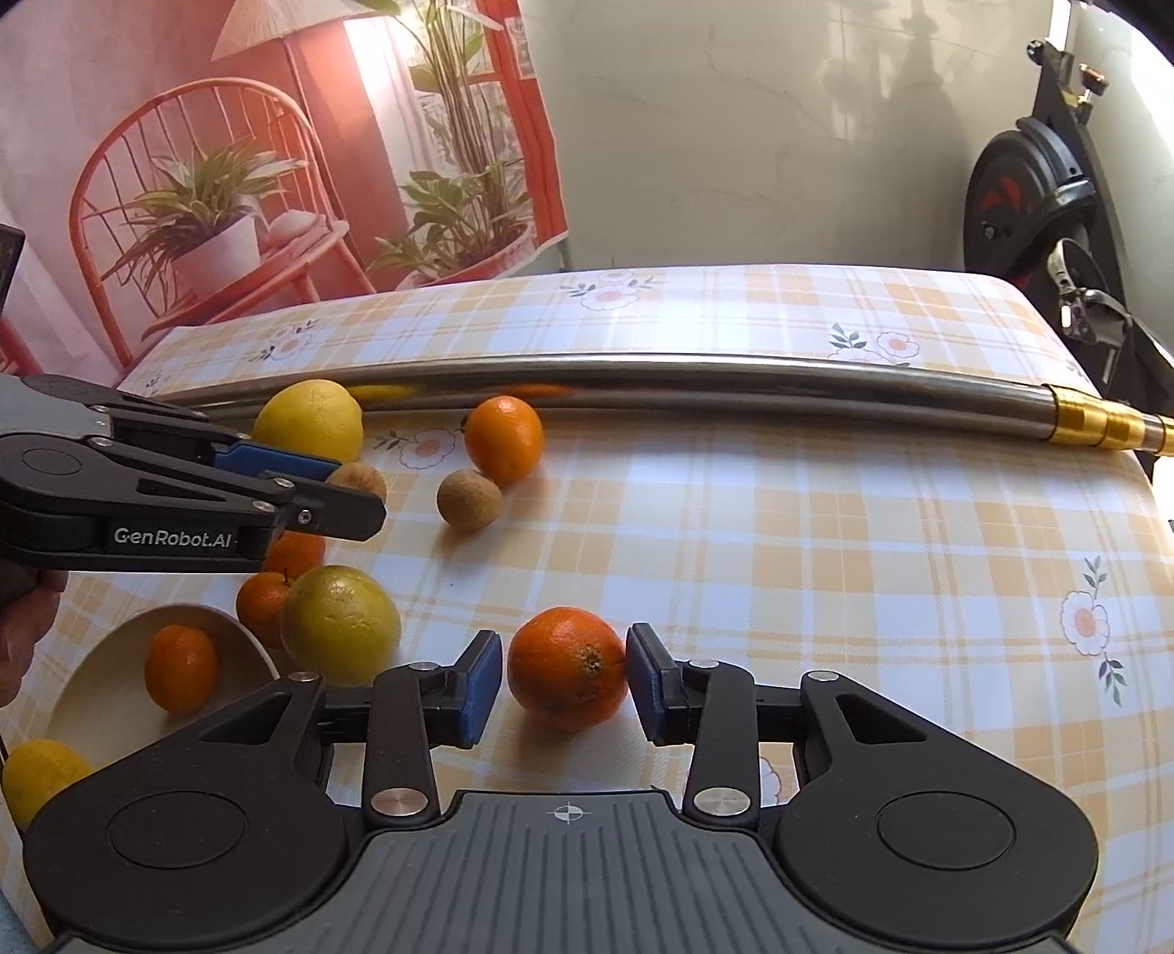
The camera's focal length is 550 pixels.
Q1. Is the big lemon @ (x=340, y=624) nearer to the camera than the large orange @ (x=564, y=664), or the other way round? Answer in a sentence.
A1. I'd say the large orange.

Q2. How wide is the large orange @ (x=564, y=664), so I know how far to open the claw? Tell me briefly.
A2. Probably around 0.034 m.

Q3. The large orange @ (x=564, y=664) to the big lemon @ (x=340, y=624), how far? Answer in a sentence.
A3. It comes to 0.090 m.

